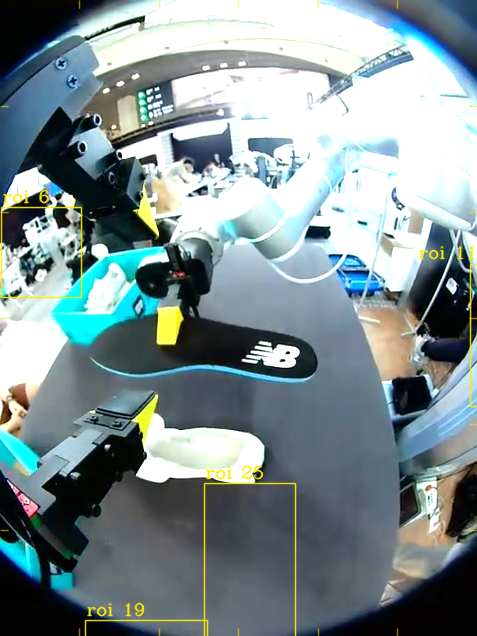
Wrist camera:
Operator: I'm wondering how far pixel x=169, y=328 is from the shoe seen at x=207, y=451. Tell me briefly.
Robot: Measured point to point, the shoe seen at x=207, y=451 and pixel x=169, y=328 are 247 millimeters apart.
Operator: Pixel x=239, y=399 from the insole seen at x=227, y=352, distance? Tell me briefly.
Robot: A straight line from pixel x=239, y=399 to the insole seen at x=227, y=352 would be 268 millimeters long.
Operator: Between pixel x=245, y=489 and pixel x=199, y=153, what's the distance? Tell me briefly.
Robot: The vector from pixel x=245, y=489 to pixel x=199, y=153 has a length of 6863 millimeters.
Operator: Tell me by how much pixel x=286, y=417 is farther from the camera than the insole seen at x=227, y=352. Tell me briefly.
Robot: Measured from the camera, pixel x=286, y=417 sits behind the insole seen at x=227, y=352 by 185 millimeters.
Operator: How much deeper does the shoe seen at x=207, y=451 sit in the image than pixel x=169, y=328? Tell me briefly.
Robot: Subtracting the depth of pixel x=169, y=328 from that of the shoe seen at x=207, y=451 gives 106 millimeters.
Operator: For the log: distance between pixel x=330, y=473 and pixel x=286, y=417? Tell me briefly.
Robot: As the crow flies, pixel x=330, y=473 to pixel x=286, y=417 is 151 millimeters.
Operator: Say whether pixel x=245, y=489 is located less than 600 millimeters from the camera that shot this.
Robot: yes
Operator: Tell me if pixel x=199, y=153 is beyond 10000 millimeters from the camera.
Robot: no
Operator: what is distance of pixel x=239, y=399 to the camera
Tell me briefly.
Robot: Pixel x=239, y=399 lies at roughly 417 millimeters from the camera.
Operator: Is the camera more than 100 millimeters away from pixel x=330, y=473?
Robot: yes
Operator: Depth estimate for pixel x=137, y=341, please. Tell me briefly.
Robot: The camera sees pixel x=137, y=341 at a depth of 205 millimeters.
